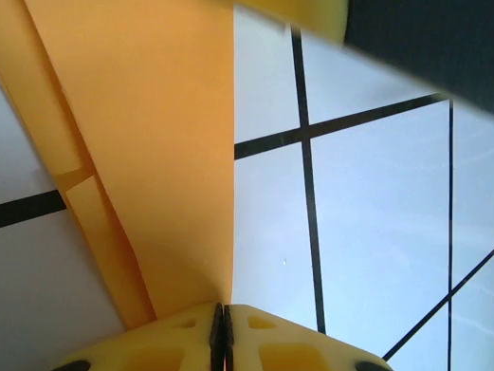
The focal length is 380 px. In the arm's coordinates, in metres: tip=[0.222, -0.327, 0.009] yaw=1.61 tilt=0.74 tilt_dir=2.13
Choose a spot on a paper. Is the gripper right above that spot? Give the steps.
Paper: pixel (138, 45)
Where the gripper would land: (215, 317)
Offset right in the image ≈ -0.021 m
Offset up in the image ≈ 0.064 m
Image right, in the arm's axes = (cos(yaw), sin(yaw)) = (cos(1.61), sin(1.61)) = (-0.039, 0.999)
Image up, in the arm's axes = (-sin(yaw), cos(yaw)) = (-0.999, -0.039)
Move = offset right * image right + offset up * image up = -0.021 * (-0.039, 0.999) + 0.064 * (-0.999, -0.039) = (-0.063, -0.023) m
New position = tip + move = (0.222, -0.327) + (-0.063, -0.023) = (0.159, -0.350) m
Length of the move = sqrt((-0.063)^2 + (-0.023)^2) = 0.067 m
Lined up (within 0.02 m)? 0.067 >= 0.02, so no
